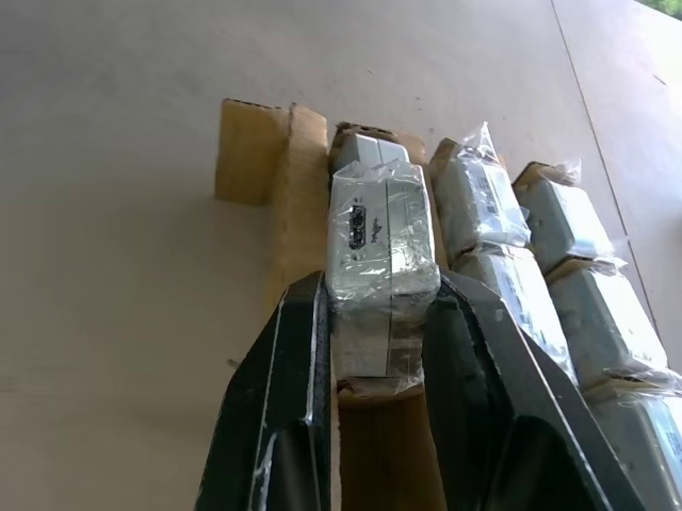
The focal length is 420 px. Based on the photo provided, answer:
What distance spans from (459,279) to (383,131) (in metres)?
0.085

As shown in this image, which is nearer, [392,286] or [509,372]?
[509,372]

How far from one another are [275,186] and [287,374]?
0.372 feet

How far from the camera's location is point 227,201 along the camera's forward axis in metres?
0.181

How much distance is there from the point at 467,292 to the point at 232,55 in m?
0.215

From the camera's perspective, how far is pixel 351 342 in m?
0.093

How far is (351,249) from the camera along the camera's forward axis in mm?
92

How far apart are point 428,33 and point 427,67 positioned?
0.046 metres

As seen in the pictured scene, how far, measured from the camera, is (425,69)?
29.0 centimetres

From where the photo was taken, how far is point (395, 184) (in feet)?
0.333

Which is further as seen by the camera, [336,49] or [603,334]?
[336,49]

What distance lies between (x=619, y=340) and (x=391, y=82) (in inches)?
7.83

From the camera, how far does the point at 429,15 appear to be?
0.335 m

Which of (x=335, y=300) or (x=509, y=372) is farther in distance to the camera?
(x=335, y=300)

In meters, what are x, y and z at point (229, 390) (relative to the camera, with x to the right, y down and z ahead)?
(-0.016, 0.021, 0.064)

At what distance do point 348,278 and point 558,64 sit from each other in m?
0.369

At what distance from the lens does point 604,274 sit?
0.516ft

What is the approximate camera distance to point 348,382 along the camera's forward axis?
102 millimetres

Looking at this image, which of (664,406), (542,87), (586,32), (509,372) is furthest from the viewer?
(586,32)

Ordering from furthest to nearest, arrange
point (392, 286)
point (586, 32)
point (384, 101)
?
point (586, 32), point (384, 101), point (392, 286)

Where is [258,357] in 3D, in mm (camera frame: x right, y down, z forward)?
(-13, 16, 68)

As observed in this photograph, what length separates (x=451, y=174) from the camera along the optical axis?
163 millimetres

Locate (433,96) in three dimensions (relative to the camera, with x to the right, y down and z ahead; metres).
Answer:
(0.063, -0.104, 0.275)
